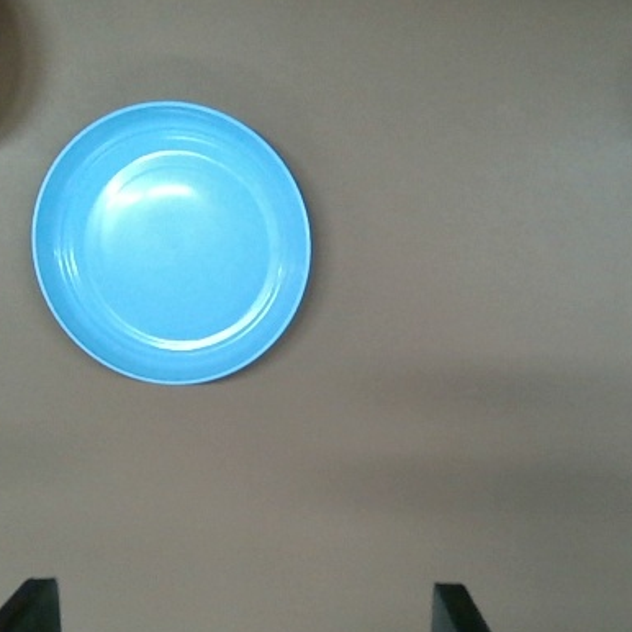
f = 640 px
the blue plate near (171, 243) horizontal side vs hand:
left
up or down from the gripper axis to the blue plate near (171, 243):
up
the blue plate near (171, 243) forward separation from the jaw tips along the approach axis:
32.4 cm
